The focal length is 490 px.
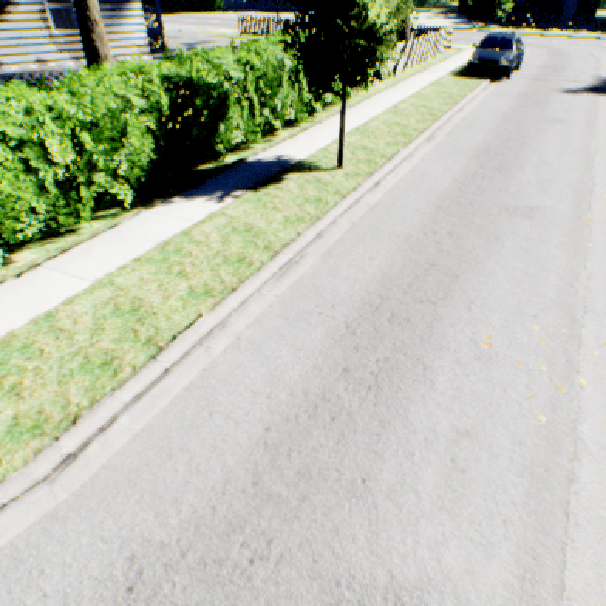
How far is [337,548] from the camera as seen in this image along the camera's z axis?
3.96 metres

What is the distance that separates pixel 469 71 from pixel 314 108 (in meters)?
10.1

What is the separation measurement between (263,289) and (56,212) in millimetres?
4030

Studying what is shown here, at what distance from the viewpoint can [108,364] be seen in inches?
232

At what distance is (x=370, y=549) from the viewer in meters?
3.93

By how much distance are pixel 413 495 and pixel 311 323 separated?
109 inches

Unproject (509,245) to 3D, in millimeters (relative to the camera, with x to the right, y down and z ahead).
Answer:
(3556, -997, 8118)

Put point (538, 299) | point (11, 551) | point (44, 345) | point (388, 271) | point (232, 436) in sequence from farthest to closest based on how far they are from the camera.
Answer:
point (388, 271) > point (538, 299) > point (44, 345) > point (232, 436) > point (11, 551)

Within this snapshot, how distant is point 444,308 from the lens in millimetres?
6651

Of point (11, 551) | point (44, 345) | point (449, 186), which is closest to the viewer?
point (11, 551)

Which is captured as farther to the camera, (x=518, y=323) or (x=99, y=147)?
(x=99, y=147)

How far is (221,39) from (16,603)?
1429 inches

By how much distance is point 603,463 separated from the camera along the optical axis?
14.5 feet

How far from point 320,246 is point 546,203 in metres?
4.90

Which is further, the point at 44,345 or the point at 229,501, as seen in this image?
the point at 44,345

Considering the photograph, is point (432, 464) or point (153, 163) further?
point (153, 163)

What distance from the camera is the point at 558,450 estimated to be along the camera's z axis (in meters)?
4.57

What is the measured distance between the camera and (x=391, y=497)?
430 cm

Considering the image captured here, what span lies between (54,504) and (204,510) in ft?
4.25

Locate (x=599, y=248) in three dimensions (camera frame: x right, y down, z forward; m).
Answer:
(5.06, -0.94, 7.91)

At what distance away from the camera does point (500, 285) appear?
708 centimetres

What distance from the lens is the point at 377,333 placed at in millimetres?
6276

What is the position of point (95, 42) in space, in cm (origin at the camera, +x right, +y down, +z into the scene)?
(-586, -749, 1489)
